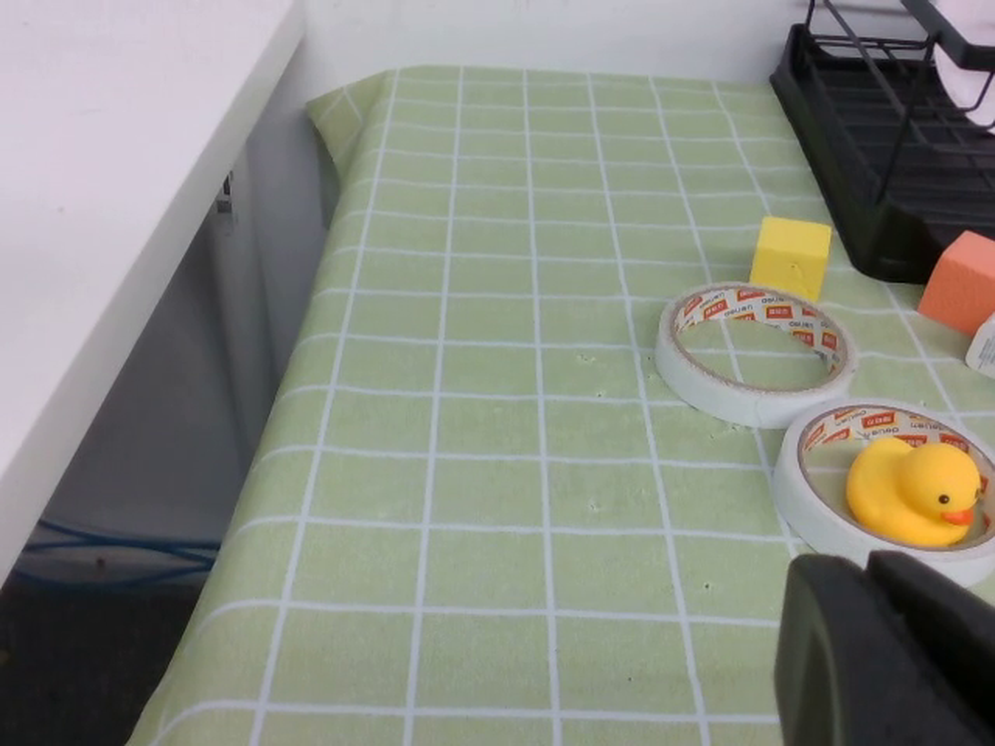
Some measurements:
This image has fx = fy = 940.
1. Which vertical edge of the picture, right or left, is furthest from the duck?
left
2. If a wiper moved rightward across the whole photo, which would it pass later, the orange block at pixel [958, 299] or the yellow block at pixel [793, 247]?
the orange block
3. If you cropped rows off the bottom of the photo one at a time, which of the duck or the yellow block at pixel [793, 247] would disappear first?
the duck
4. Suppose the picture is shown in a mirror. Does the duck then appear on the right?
no
